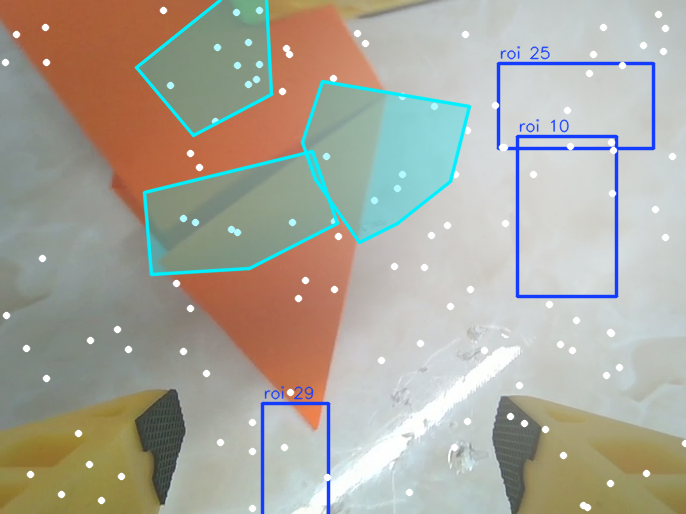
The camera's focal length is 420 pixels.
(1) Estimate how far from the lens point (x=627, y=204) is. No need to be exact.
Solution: around 22 cm
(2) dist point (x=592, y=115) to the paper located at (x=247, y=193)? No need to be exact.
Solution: around 19 cm
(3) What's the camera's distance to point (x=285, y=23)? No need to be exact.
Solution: around 12 cm
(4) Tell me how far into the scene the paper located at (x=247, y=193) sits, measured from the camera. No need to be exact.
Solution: around 14 cm
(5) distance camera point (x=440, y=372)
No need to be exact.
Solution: around 19 cm
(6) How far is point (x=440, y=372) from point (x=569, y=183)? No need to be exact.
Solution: around 12 cm
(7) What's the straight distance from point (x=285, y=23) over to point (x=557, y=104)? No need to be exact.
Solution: around 16 cm
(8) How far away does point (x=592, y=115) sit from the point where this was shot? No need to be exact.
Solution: around 22 cm
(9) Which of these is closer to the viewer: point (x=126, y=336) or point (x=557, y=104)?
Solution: point (x=126, y=336)
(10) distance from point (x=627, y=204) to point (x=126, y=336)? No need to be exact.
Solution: around 25 cm
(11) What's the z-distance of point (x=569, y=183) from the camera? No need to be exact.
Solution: around 21 cm
